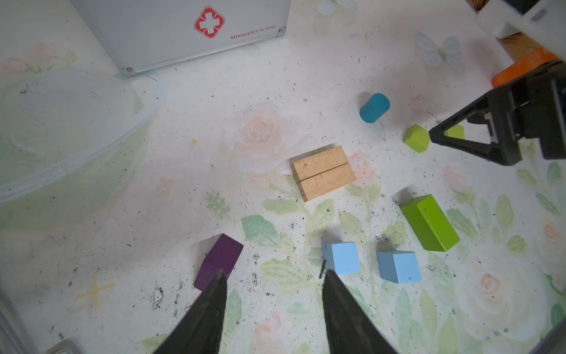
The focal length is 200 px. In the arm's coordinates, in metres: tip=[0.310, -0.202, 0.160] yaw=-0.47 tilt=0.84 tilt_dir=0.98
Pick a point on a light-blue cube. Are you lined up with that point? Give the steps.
Light-blue cube: pixel (399, 270)
Spot straight below the gripper: (256, 265)
Gap right in the image ≈ 0.160 m
Gap up in the image ≈ -0.005 m
Image right, in the arm's axes = (cos(yaw), sin(yaw)) = (cos(-0.47), sin(-0.47)) = (0.892, -0.453)
Image up, in the arm's axes = (-sin(yaw), cos(yaw)) = (0.453, 0.892)
Move = gap right × image right + gap up × image up = 0.160 × (0.892, -0.453) + (-0.005) × (0.453, 0.892) = (0.140, -0.077) m
Target = tip + move = (0.310, -0.202) + (0.140, -0.077) = (0.450, -0.279) m
Distance to move = √(0.140² + (-0.077)²) = 0.160 m
Lined up (within 0.02 m)? 0.160 ≥ 0.02, so no
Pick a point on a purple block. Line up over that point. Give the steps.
Purple block: pixel (221, 258)
Spot straight below the gripper: (256, 265)
Gap right in the image ≈ -0.039 m
Gap up in the image ≈ 0.007 m
Image right, in the arm's axes = (cos(yaw), sin(yaw)) = (cos(-0.47), sin(-0.47)) = (0.892, -0.453)
Image up, in the arm's axes = (-sin(yaw), cos(yaw)) = (0.453, 0.892)
Move = gap right × image right + gap up × image up = -0.039 × (0.892, -0.453) + 0.007 × (0.453, 0.892) = (-0.032, 0.024) m
Target = tip + move = (0.310, -0.202) + (-0.032, 0.024) = (0.278, -0.178) m
Distance to move = √((-0.032)² + 0.024²) = 0.040 m
Lined up before the move (within 0.02 m)? 0.040 ≥ 0.02, so no
